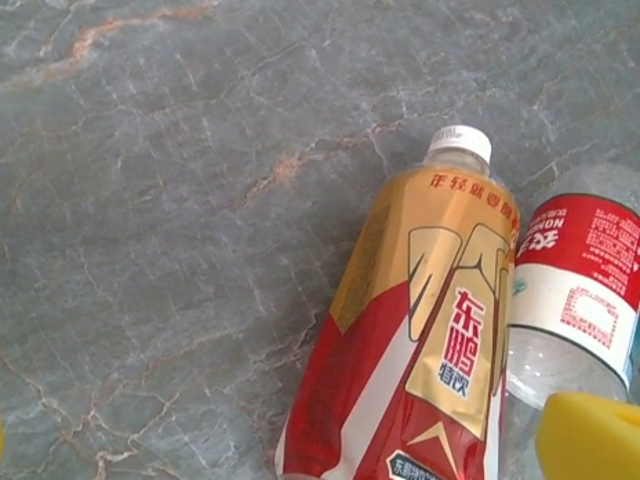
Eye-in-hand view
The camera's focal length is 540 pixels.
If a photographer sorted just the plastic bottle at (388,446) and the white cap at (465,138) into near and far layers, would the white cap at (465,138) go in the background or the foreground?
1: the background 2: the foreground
1
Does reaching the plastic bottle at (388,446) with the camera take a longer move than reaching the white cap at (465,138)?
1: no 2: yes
1
